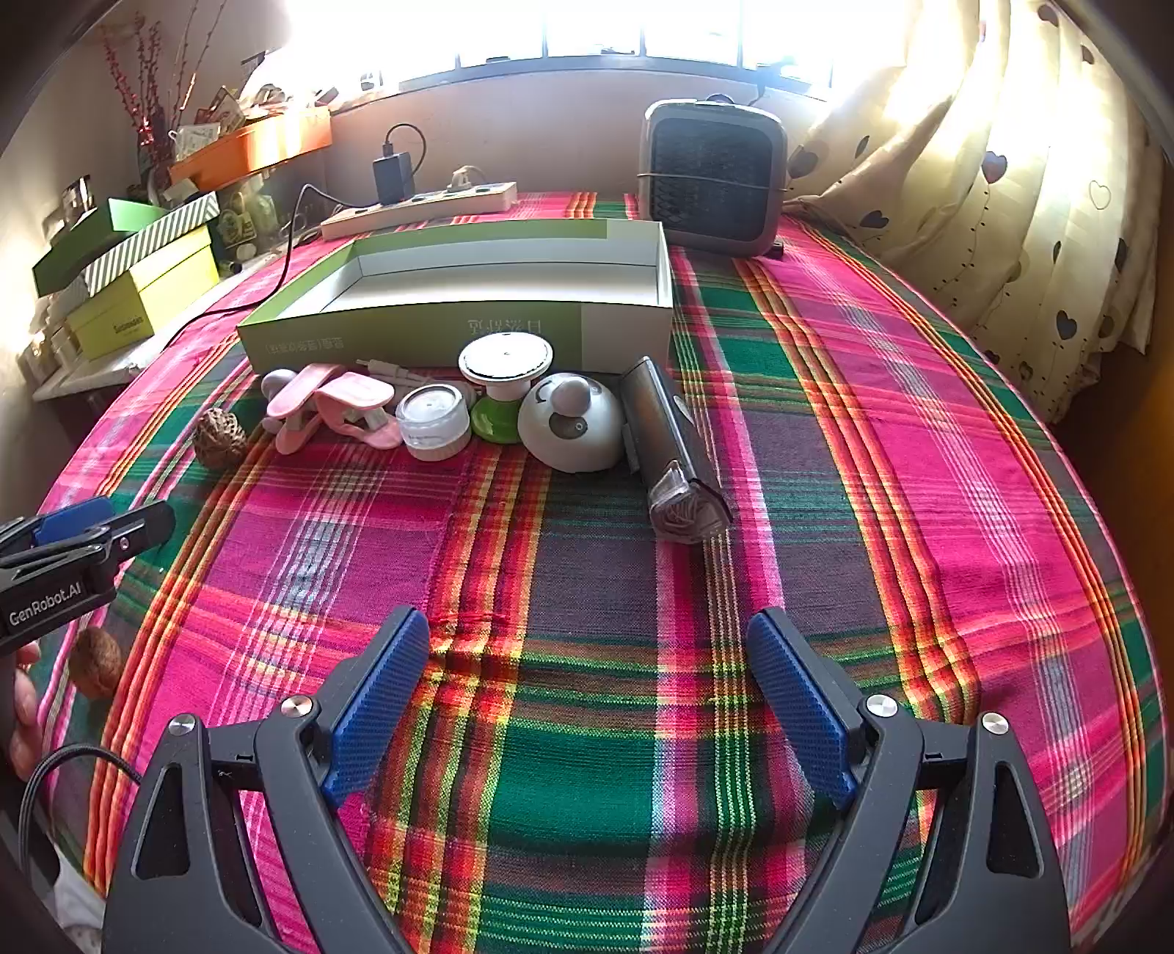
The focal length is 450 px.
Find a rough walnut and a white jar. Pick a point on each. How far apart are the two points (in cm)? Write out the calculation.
Rough walnut: pixel (219, 437), depth ≈ 15.2 cm
White jar: pixel (434, 421), depth ≈ 15.4 cm
Offset in the image plane ≈ 10.9 cm
Depth offset = 15.4 - 15.2 = 0.2 cm
Distance = √(offset in the image plane² + depth offset²) = √(10.9² + 0.2²) = 10.9 cm
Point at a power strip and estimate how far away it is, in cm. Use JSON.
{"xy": [419, 209], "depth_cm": 43.1}
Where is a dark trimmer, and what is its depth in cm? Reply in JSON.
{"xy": [672, 454], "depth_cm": 13.0}
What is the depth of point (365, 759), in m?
0.07
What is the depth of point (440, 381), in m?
0.18
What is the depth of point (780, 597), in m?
0.12
